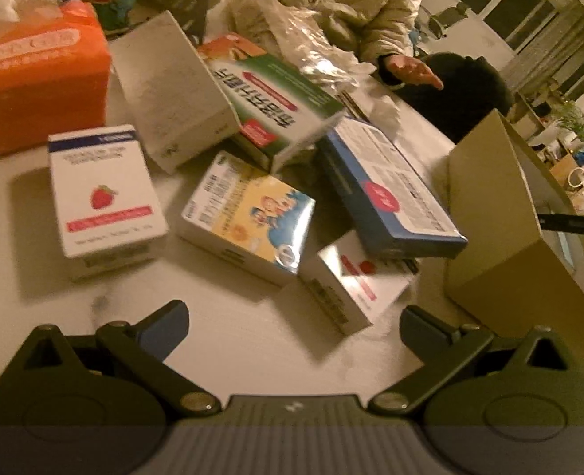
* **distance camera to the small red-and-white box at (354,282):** 20.5 cm
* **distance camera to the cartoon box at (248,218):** 20.0 cm
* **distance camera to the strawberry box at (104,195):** 15.1 cm
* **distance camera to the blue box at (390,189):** 24.9 cm
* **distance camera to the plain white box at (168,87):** 19.5 cm
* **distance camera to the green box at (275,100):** 23.2 cm
